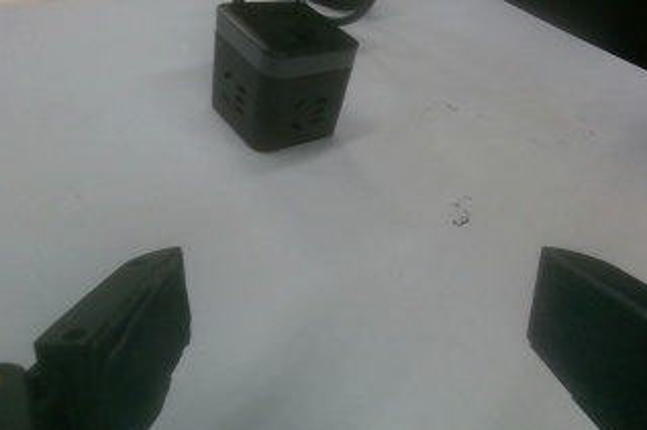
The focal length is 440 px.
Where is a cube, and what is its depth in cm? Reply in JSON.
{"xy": [282, 86], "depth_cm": 21.7}
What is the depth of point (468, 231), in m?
0.24
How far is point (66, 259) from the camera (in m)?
0.17
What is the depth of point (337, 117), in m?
0.26
